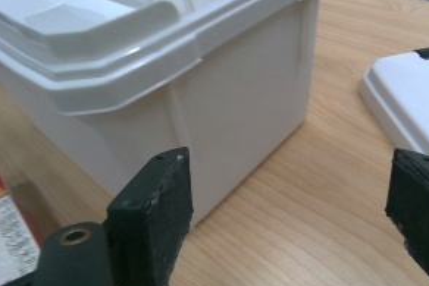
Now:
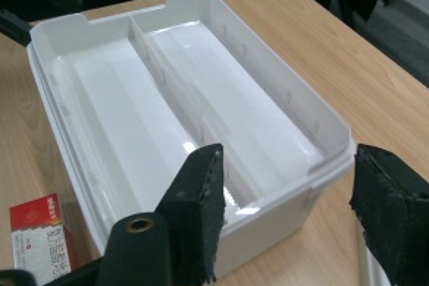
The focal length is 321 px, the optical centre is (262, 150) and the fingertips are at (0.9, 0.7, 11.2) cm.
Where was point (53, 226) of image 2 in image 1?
out of view
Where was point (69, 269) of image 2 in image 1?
[29, 233]
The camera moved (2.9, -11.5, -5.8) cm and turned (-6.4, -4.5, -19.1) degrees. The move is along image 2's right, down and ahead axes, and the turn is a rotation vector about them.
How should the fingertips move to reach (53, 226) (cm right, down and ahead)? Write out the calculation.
In image 1: out of view, so can't triangulate
Depth by eye ≈ 28.0 cm
Right of the camera ≈ -18.4 cm
Down from the camera ≈ 6.7 cm
From the fingertips = (right, down, depth) - fingertips = (-18.4, 6.7, 28.0) - (0.9, 0.7, 11.2) = (-19.3, 6.0, 16.8) cm
If I closed now, would that point be between the fingertips? no
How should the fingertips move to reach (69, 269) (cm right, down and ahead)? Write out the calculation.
In image 1: (29, 233)
Lens distortion: small
Corrected for the turn = (29, 233) rotated by (6.4, 4.5, 19.1) degrees = (60, 122)
Disparity in y = 122 - 269 = -147 px
Pixels from centre = 122 - 150 = -28 px
Depth = (focal length * move down - pixels from centre * move ahead) / disparity = (321 * (-11.5) - (-28) * (-5.8)) / (-147) = (-3691.5 - 162.4) / (-147) = -3853.9 / (-147) = 26.2 cm
Right of the camera ≈ -15.9 cm
Down from the camera ≈ 9.8 cm
From the fingertips = (right, down, depth) - fingertips = (-15.9, 9.8, 26.2) - (0.9, 0.7, 11.2) = (-16.8, 9.1, 15.0) cm
If I closed now, would that point be between the fingertips? no
